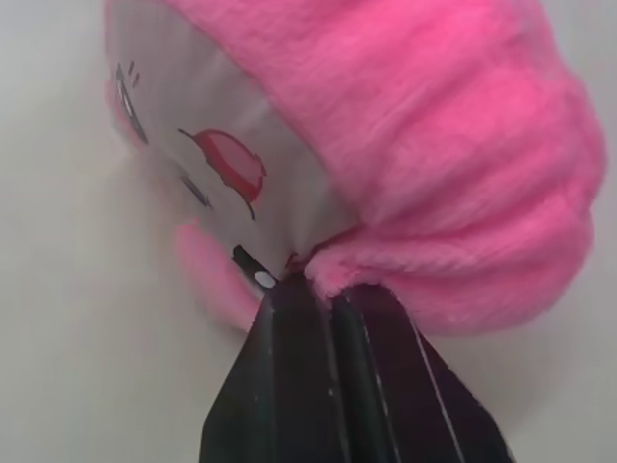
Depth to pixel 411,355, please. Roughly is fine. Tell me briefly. Roughly 0.07 m.
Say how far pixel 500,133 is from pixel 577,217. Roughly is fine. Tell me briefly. Around 0.02 m.
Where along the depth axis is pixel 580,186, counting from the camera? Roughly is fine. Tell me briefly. 0.09 m from the camera.
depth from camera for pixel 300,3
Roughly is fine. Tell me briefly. Looks like 0.07 m.
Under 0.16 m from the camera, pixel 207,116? Yes
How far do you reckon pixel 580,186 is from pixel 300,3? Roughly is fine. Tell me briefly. roughly 0.05 m
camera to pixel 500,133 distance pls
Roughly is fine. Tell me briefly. It's roughly 0.08 m from the lens.
